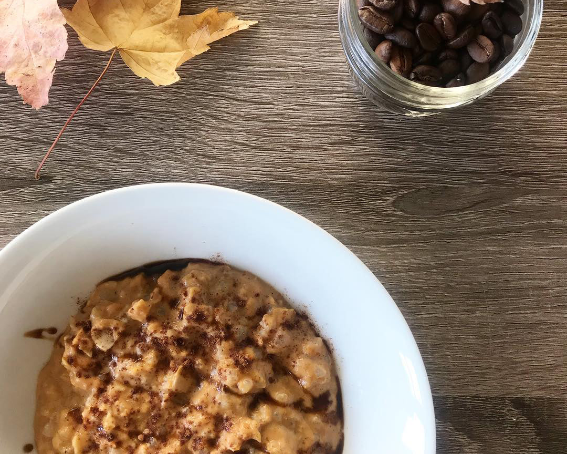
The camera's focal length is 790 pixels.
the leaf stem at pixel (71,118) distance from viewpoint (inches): 10.7
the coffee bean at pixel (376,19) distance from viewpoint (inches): 9.8
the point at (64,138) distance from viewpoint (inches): 10.8
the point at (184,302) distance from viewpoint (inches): 10.2
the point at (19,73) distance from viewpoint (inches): 9.9
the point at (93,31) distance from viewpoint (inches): 10.2
